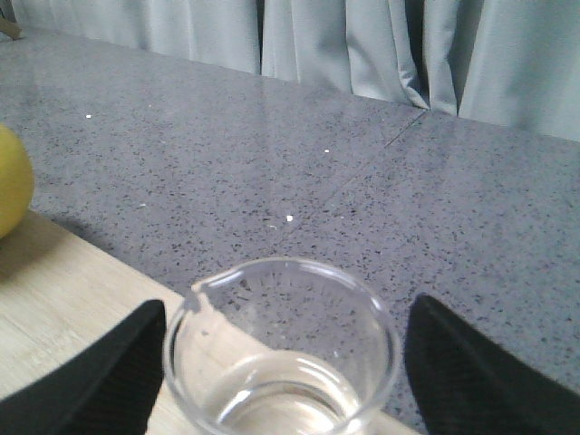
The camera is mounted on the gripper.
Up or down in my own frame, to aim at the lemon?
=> up
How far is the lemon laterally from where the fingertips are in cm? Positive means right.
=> -11.8
